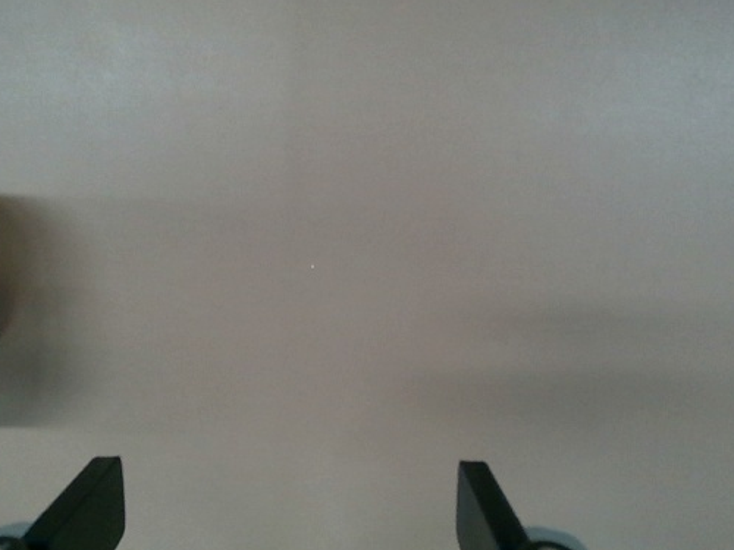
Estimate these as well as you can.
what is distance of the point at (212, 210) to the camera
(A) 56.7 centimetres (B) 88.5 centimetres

A

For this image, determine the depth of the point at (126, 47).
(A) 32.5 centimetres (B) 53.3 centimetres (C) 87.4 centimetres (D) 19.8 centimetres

B

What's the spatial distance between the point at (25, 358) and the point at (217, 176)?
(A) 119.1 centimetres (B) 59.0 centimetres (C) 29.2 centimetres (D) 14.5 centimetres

C

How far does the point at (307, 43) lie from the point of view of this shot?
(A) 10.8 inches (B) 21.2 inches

B

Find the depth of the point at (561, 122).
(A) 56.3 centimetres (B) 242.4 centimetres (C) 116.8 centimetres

A

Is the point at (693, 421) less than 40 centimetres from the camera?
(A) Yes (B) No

B

